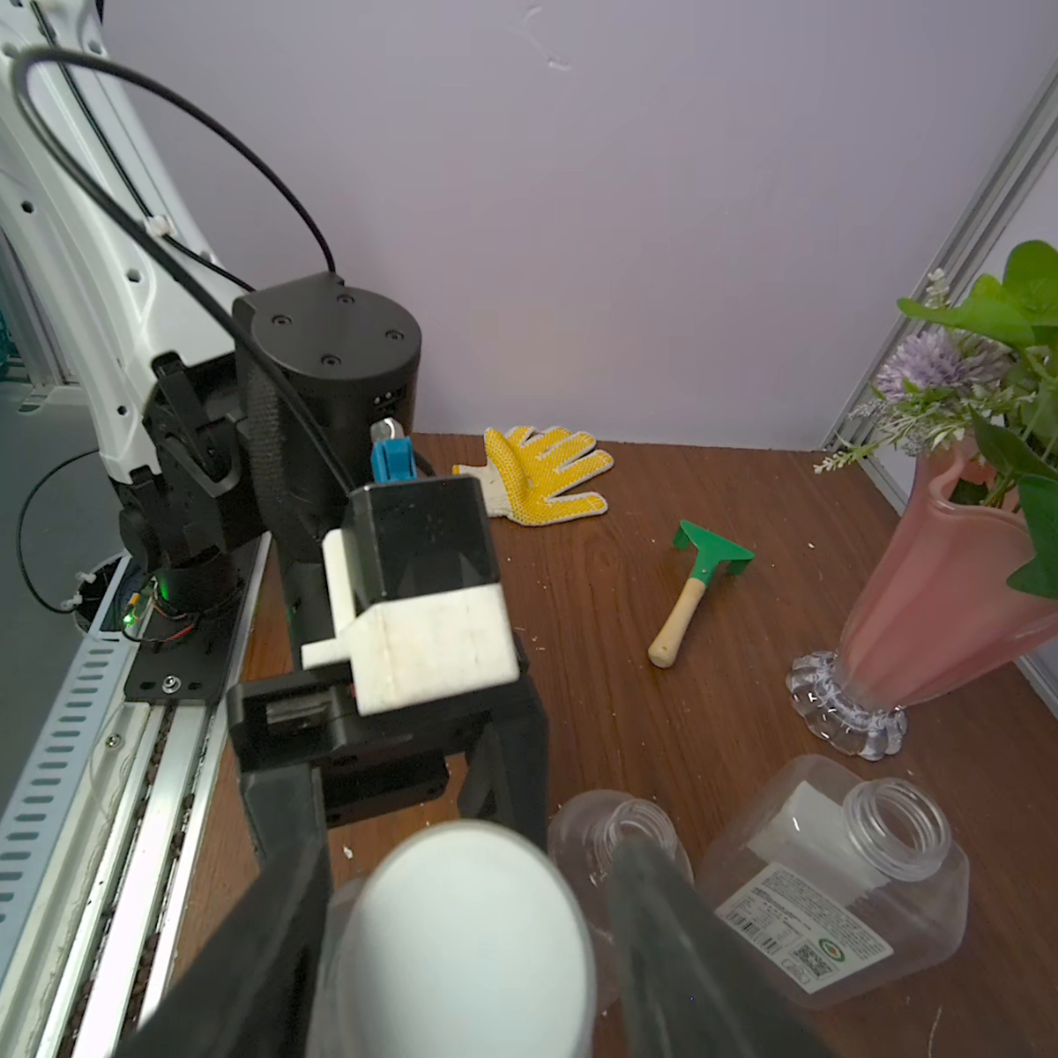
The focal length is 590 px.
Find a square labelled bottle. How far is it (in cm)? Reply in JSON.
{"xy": [834, 875], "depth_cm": 29.0}
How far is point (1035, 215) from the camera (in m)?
0.576
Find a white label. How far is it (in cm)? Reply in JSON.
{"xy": [811, 938], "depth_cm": 31.8}
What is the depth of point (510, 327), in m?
0.678
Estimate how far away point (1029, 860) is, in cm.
43.8
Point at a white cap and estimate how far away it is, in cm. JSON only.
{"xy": [464, 972], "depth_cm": 8.5}
